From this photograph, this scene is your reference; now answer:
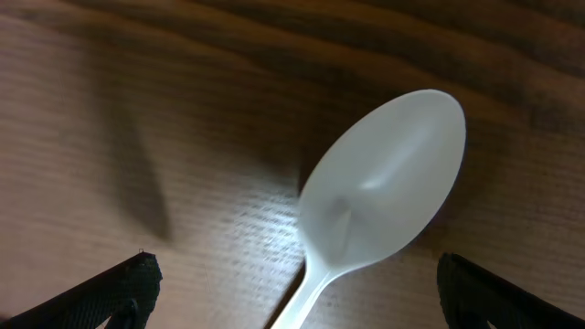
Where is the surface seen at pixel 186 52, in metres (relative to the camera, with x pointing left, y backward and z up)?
(0.031, -0.083, 0.032)

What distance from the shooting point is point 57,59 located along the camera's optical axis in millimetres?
86

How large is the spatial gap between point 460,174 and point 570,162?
0.033m

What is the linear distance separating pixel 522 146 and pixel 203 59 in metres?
0.098

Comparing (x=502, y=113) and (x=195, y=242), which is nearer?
(x=502, y=113)

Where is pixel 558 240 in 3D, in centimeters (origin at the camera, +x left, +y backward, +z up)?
(-9.0, -10.0, -2.6)

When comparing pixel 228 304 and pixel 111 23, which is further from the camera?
pixel 228 304

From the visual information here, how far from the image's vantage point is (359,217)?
0.092 metres

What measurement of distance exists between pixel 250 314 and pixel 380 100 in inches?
3.74

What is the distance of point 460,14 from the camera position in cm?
7.7

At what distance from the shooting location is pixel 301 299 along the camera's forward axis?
0.369 ft

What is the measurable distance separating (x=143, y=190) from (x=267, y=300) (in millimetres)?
62

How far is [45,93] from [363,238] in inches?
4.25

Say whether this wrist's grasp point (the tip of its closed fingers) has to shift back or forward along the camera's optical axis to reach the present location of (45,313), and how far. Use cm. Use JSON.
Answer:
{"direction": "back", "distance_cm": 3.7}

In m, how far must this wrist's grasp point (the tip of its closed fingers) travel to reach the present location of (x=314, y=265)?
0.012

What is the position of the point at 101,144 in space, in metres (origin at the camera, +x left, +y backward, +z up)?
(0.062, -0.095, 0.007)

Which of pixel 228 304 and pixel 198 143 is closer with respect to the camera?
pixel 198 143

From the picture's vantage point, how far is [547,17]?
0.077 metres

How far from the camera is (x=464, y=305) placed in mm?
80

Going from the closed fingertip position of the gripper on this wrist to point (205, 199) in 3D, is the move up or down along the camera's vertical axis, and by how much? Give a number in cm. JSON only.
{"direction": "up", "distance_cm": 2.2}

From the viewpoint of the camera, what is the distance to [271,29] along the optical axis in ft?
0.264

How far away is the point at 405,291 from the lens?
11.1 centimetres

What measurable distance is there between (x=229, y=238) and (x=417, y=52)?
84 millimetres

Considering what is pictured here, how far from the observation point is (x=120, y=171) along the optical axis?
0.098 metres

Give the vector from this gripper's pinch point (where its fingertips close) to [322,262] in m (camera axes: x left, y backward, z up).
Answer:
(-0.010, -0.008, 0.000)
